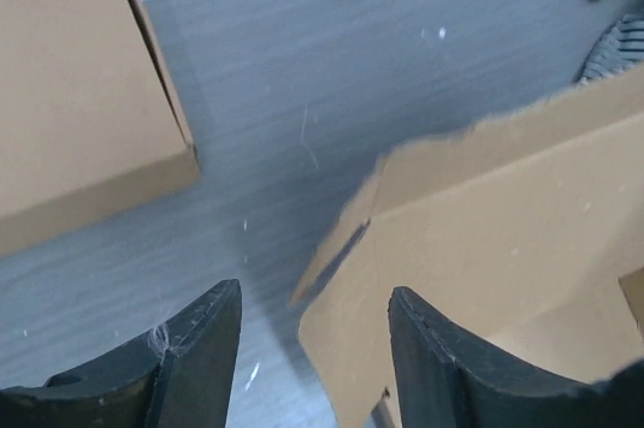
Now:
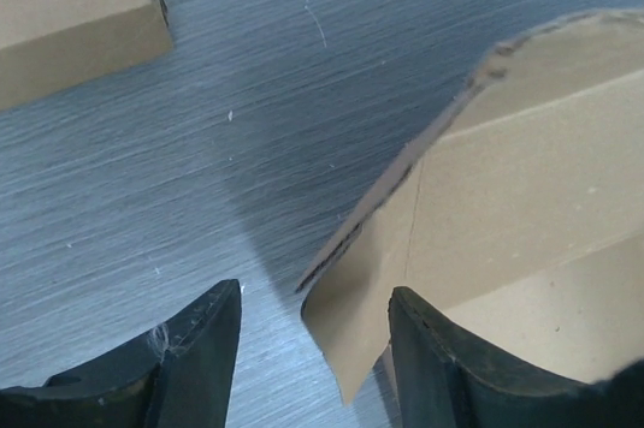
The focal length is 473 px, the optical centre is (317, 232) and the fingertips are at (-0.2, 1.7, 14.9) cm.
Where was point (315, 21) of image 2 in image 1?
[309, 151]
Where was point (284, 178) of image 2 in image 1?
[290, 273]
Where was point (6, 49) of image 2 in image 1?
[86, 187]
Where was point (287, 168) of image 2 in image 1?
[292, 265]
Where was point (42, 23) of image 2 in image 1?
[111, 168]
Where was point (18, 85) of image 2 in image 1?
[87, 212]
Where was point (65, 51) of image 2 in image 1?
[124, 185]
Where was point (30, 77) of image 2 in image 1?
[97, 205]
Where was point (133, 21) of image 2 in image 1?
[173, 162]
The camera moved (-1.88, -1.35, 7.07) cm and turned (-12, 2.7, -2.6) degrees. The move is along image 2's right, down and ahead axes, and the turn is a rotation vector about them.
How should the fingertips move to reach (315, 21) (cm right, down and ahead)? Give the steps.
Same point in image 1: (309, 151)
Lens distortion: small
With the camera's turn undone = (309, 151) rotated by (12, -2.7, 2.6) degrees = (292, 43)
Shift in x = 292 − 315 = -23 px
Pixels from centre = 292 − 317 = -25 px
Depth = (focal length × move right − pixels from centre × move ahead) / shift = (473 × (-1.88) − (-25) × 7.07) / (-23) = (-889.24 − (-176.75)) / (-23) = -712.49 / (-23) = 31.0 cm
Right of the camera ≈ -0.1 cm
Down from the camera ≈ -14.0 cm
From the fingertips = (right, down, depth) − fingertips = (-0.1, -14.0, 31.0) − (-0.2, 1.7, 14.9) = (0.1, -15.7, 16.1) cm
Between the fingers? no
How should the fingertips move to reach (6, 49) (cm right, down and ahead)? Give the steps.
Same point in image 1: (86, 187)
Lens distortion: small
With the camera's turn undone = (86, 187) rotated by (12, -2.7, 2.6) degrees = (51, 69)
Shift in x = 51 − 6 = 45 px
Pixels from centre = 51 − 317 = -266 px
Depth = (focal length × move right − pixels from centre × move ahead) / shift = (473 × (-1.88) − (-266) × 7.07) / 45 = (-889.24 − (-1880.62)) / 45 = 991.38 / 45 = 22.0 cm
Right of the camera ≈ -14.7 cm
Down from the camera ≈ -8.7 cm
From the fingertips = (right, down, depth) − fingertips = (-14.7, -8.7, 22.0) − (-0.2, 1.7, 14.9) = (-14.5, -10.4, 7.1) cm
Between the fingers? no
